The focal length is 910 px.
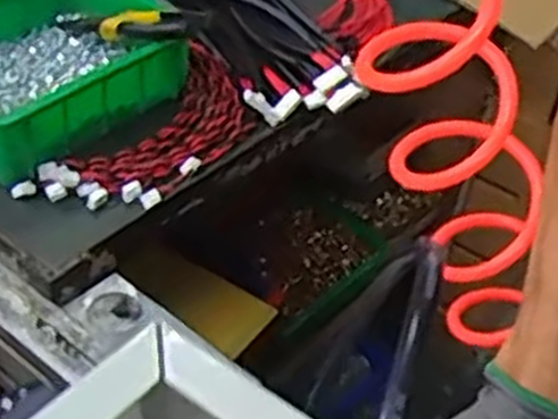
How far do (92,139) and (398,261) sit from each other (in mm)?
613

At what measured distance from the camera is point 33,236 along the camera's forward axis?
685 mm

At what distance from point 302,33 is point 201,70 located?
120mm

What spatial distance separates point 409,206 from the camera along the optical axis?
1.322 metres

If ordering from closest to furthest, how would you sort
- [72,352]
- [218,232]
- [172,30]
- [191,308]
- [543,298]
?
[543,298] → [72,352] → [172,30] → [191,308] → [218,232]

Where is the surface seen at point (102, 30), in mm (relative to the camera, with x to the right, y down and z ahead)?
(-162, -165, 827)

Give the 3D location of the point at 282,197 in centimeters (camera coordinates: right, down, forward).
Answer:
(0.4, -1.7, 120.4)

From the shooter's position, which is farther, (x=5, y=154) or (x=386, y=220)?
(x=386, y=220)

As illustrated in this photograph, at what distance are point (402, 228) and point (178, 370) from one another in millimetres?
1096

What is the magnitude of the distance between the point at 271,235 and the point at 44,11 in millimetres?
459

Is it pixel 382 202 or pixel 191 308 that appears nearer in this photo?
pixel 191 308

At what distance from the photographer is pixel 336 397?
4.909 ft

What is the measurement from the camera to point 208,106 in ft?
2.786

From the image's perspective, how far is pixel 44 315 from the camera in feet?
2.123

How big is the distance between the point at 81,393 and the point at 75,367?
0.430m

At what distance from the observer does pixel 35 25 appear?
2.835ft

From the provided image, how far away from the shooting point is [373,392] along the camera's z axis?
1496 mm

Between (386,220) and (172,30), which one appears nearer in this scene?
(172,30)

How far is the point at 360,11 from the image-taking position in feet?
3.242

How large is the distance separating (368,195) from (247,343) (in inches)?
16.66

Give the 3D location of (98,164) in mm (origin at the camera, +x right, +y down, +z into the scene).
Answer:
(-150, -38, 750)

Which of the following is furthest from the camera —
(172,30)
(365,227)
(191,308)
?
(365,227)

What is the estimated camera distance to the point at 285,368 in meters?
1.141
